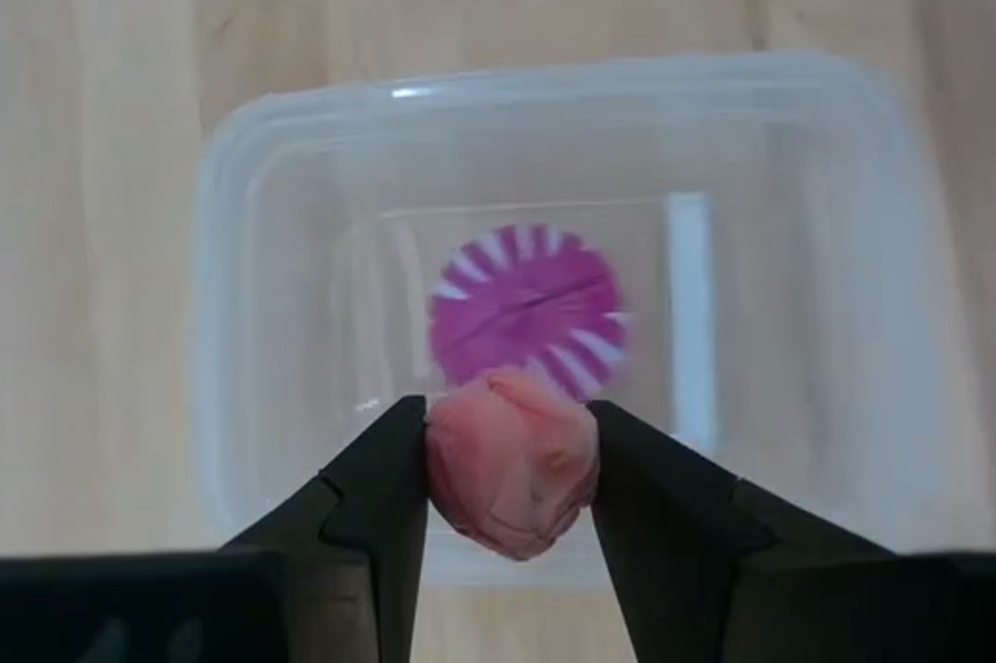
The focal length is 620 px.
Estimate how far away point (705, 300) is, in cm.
19.0
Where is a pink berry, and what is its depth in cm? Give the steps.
Position in the image: (511, 460)
Endpoints: (512, 366), (512, 559)
Size in pixels = 559 − 366 = 193 px
Actual size ≈ 2.9 cm
Depth = focal length × actual size / size in pixels = 620 × 2.9 / 193 = 9.3 cm
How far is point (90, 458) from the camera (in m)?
0.216
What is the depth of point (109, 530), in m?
0.213
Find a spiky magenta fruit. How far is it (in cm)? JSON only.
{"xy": [526, 309], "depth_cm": 15.0}
